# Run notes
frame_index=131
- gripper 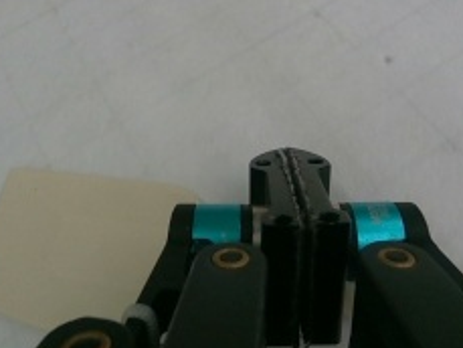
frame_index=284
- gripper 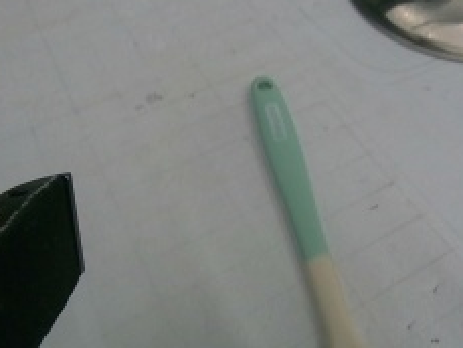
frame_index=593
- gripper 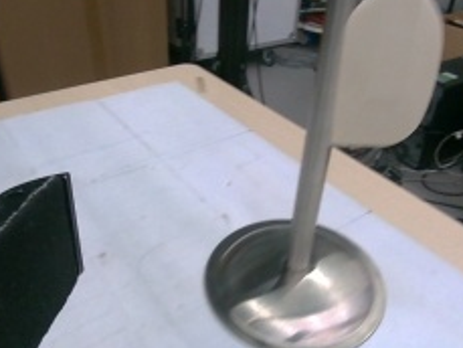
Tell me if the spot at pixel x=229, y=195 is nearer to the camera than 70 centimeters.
yes
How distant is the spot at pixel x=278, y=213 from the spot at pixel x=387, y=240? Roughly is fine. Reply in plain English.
Close to 11 centimeters.
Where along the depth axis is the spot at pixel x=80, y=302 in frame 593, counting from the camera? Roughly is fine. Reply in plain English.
The depth is 34 centimeters.
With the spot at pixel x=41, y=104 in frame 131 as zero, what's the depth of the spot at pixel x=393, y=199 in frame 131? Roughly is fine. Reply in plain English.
-3 centimeters, approximately.
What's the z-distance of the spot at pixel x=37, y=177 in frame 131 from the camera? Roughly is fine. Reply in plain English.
13 centimeters or so.
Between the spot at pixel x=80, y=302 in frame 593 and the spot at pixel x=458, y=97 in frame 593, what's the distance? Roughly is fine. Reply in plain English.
They're about 154 centimeters apart.
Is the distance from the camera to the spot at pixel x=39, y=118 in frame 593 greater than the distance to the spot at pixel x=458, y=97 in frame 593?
no
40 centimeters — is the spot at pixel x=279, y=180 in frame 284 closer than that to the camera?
yes
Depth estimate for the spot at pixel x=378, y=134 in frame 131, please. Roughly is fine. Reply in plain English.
Depth: 12 centimeters.
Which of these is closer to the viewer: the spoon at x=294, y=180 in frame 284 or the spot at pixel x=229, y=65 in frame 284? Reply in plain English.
Going with the spoon at x=294, y=180 in frame 284.
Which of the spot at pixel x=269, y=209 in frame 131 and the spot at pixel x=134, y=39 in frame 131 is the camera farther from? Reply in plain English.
Probably the spot at pixel x=134, y=39 in frame 131.
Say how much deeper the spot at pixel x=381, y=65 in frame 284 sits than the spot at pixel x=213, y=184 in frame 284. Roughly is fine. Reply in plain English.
Roughly 4 centimeters farther from the camera.
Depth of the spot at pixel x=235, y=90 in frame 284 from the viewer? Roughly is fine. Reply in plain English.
24 centimeters, roughly.
